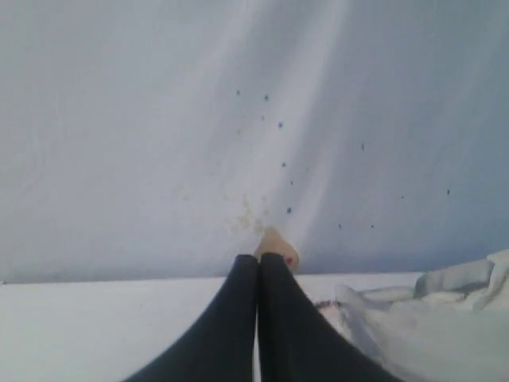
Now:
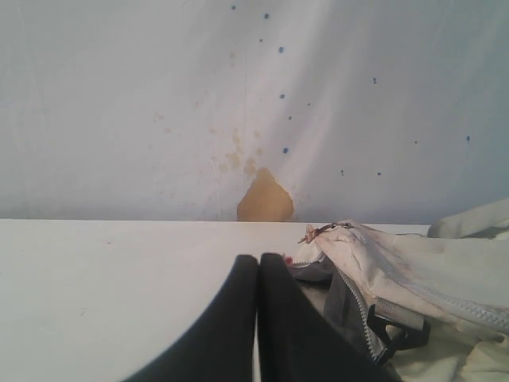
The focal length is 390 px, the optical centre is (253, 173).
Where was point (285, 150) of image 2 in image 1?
[288, 210]
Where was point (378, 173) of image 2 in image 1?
[372, 226]
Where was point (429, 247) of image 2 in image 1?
[406, 318]
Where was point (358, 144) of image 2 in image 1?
[352, 202]
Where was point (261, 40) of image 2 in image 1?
[263, 119]
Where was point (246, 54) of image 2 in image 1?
[251, 133]
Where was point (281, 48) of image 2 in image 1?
[280, 124]
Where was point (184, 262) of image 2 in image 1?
hidden
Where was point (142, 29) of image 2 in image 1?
[161, 118]
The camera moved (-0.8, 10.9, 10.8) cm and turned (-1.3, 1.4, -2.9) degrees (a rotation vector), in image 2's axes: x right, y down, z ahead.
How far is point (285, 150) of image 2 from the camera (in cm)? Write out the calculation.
Same point in image 1: (288, 210)
Lens distortion: small
With the camera's turn undone = (288, 210) rotated by (1.3, -1.4, 2.9) degrees = (277, 203)
Parallax in y = 203 - 150 = 53 px
Pixels from centre = 203 - 173 = 30 px
Depth = (focal length * move down - pixels from centre * move ahead) / parallax = (390 * 10.9 - 30 * 10.8) / 53 = (4251 - 324) / 53 = 3927 / 53 = 74.1 cm
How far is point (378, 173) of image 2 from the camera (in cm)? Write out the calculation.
Same point in image 1: (372, 226)
Lens distortion: small
With the camera's turn undone = (372, 226) rotated by (1.3, -1.4, 2.9) degrees = (359, 222)
Parallax in y = 222 - 173 = 49 px
Pixels from centre = 222 - 173 = 49 px
Depth = (focal length * move down - pixels from centre * move ahead) / parallax = (390 * 10.9 - 49 * 10.8) / 49 = (4251 - 529.2) / 49 = 3721.8 / 49 = 76.0 cm
